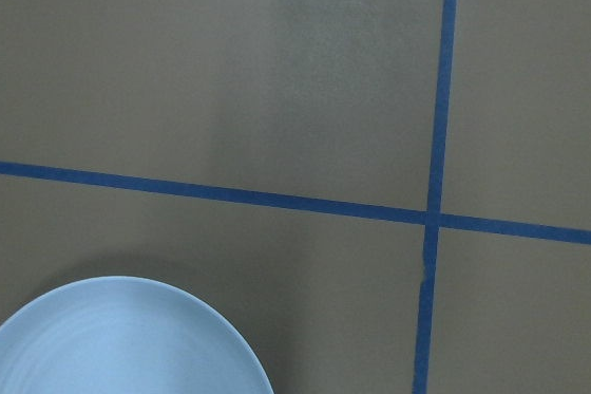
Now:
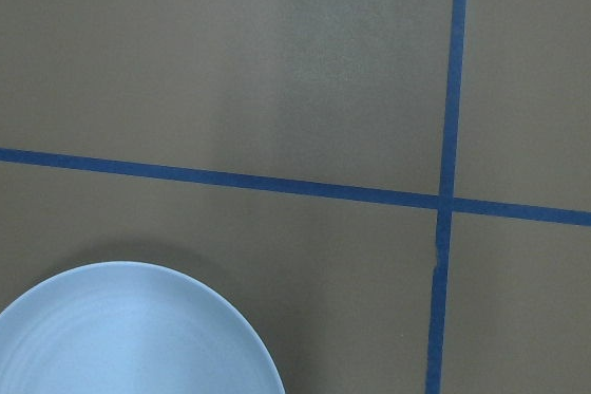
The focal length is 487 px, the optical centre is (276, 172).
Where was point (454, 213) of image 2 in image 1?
[441, 229]
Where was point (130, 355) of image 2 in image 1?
[126, 365]
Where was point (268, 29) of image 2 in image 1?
[261, 45]
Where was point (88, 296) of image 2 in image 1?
[85, 308]
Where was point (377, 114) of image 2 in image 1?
[367, 131]
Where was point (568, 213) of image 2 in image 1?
[550, 229]
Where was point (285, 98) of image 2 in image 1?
[278, 114]
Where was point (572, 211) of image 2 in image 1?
[554, 227]
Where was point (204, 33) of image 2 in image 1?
[198, 48]
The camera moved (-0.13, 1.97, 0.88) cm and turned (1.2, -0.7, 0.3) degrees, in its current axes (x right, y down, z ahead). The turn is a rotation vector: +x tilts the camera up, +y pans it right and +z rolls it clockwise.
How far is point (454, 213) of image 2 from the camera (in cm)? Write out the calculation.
Match in image 1: (441, 229)
Lens distortion: small
With the camera's turn undone = (441, 229) rotated by (-1.2, 0.7, -0.3) degrees = (448, 239)
Parallax in y = 239 - 213 = 26 px
Pixels from centre = 239 - 172 = 67 px
Depth = (focal length × move down - pixels from centre × move ahead) / parallax = (487 × 1.97 - 67 × 0.88) / 26 = (959.39 - 58.96) / 26 = 900.43 / 26 = 34.6 cm
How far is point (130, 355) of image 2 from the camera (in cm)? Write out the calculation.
Match in image 1: (126, 365)
Lens distortion: small
With the camera's turn undone = (126, 365) rotated by (-1.2, 0.7, -0.3) degrees = (132, 377)
Parallax in y = 377 - 355 = 22 px
Pixels from centre = 377 - 172 = 205 px
Depth = (focal length × move down - pixels from centre × move ahead) / parallax = (487 × 1.97 - 205 × 0.88) / 22 = (959.39 - 180.4) / 22 = 778.99 / 22 = 35.4 cm
